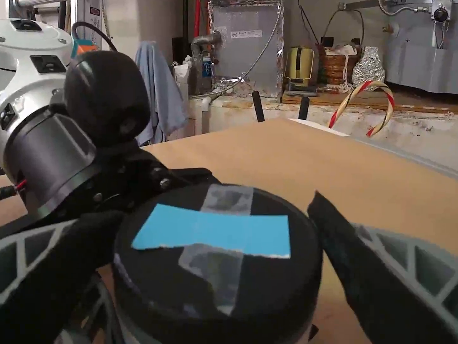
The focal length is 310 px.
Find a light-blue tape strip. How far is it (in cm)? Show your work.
Position in the image: (211, 232)
Edge pixels: (141, 226), (289, 235)
Span in the image = √((289 − 141)² + (235 − 226)²) = 148 px
True span ≈ 4.8 cm
Distance = focal length × true span ÷ span in the image = 310 × 4.8 ÷ 148 = 10.1 cm
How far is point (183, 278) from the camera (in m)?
0.083
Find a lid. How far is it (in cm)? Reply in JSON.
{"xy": [216, 293], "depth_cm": 7.9}
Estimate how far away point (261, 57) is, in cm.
148.1
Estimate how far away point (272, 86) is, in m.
1.501
